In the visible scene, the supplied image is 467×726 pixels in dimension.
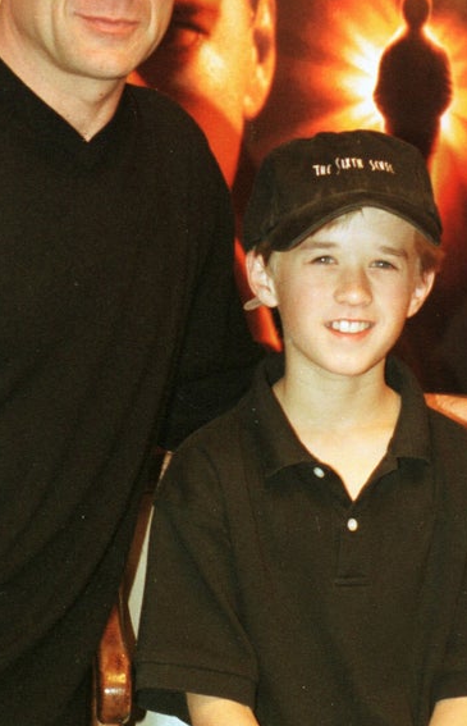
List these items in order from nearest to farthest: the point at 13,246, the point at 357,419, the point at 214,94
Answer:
the point at 13,246 < the point at 357,419 < the point at 214,94

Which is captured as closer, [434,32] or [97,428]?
[97,428]

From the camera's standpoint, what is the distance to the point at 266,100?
12.1 ft

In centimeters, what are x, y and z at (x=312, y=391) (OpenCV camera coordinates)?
(12, 4, 233)

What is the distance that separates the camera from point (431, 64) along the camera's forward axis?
3746mm

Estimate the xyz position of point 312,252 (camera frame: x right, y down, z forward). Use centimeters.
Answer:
(12, -16, 229)

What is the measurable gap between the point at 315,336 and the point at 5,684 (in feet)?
2.20

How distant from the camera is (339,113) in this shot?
371 cm

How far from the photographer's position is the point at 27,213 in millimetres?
1990

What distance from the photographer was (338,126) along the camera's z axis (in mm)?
3718

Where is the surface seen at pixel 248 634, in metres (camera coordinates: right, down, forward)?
(0.02, 0.39, 2.21)

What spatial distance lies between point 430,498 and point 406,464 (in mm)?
62

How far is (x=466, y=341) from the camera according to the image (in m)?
3.72

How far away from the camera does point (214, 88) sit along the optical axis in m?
3.66

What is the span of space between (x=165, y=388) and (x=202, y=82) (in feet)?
5.32

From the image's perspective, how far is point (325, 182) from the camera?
2248mm

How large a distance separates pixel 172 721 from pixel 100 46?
1.04m

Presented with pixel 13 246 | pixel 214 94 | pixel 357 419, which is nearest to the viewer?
pixel 13 246

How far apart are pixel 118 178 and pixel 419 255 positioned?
0.50m

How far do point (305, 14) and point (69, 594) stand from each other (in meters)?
2.04

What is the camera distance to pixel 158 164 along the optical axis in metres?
2.21

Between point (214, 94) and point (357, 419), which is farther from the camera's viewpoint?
point (214, 94)

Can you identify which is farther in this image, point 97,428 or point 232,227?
point 232,227
